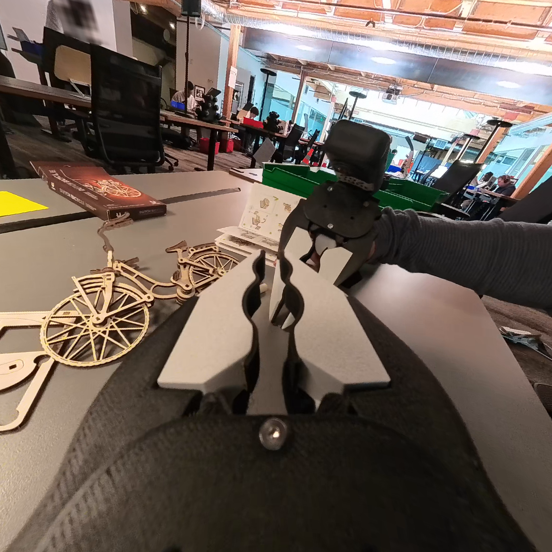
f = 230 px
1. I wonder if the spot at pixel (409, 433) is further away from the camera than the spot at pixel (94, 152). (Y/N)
N.
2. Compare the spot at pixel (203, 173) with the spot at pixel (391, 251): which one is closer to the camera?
I'd say the spot at pixel (391, 251).
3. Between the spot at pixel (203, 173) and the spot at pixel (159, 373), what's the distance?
Around 29.1 inches.
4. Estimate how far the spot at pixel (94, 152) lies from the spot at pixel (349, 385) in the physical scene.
Estimated: 90.1 inches.
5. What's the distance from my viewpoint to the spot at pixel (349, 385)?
That's 2.5 inches.
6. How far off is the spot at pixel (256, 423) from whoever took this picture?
The depth is 2.0 inches.
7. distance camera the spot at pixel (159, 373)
Depth: 2.6 inches.
